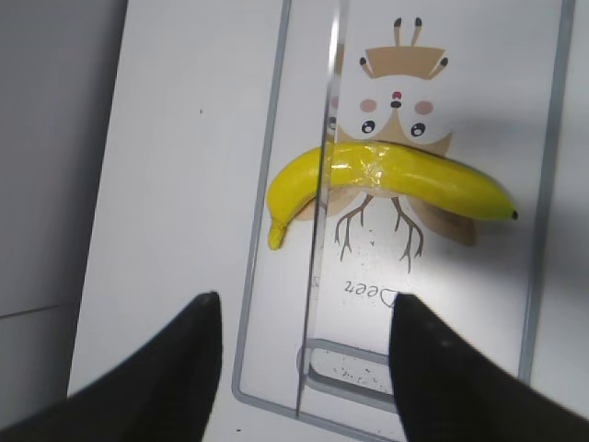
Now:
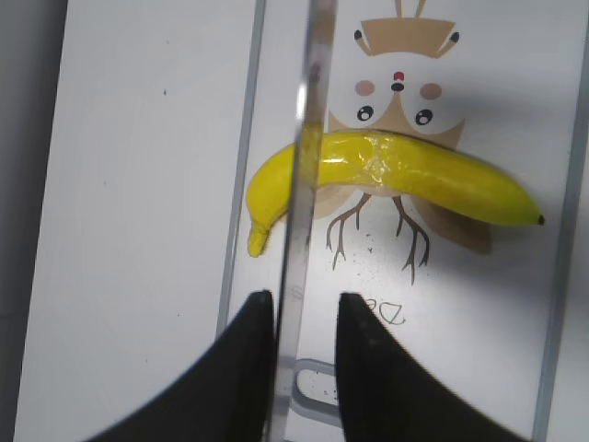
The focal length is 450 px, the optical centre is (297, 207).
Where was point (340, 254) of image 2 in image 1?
[346, 247]
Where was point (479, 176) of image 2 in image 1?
[462, 178]
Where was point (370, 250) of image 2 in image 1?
[372, 243]
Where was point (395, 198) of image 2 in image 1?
[393, 199]
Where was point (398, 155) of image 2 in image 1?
[394, 161]
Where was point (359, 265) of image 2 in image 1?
[363, 257]
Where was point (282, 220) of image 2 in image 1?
[298, 218]
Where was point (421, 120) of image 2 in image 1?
[415, 132]
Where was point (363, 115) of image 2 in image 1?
[367, 128]
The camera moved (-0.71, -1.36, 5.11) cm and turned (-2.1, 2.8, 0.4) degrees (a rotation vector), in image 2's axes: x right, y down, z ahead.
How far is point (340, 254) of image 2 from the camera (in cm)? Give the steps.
Same point in image 1: (346, 247)
Lens distortion: small
Without the rotation = (346, 247) rotated by (2.1, -2.8, -0.4) degrees = (324, 230)
Parallax in y = 230 − 254 = -24 px
Pixels from centre = 230 − 207 = 23 px
Depth = (focal length × move down − pixels from centre × move ahead) / parallax = (450 × (-1.36) − 23 × 5.11) / (-24) = (-612 − 117.53) / (-24) = -729.53 / (-24) = 30.4 cm
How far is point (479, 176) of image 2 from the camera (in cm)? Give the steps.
Same point in image 1: (462, 178)
Lens distortion: small
Without the rotation = (462, 178) rotated by (2.1, -2.8, -0.4) degrees = (438, 161)
Parallax in x = 438 − 479 = -41 px
Pixels from centre = 438 − 297 = 141 px
Depth = (focal length × move right − pixels from centre × move ahead) / parallax = (450 × (-0.71) − 141 × 5.11) / (-41) = (-319.5 − 720.51) / (-41) = -1040.01 / (-41) = 25.4 cm
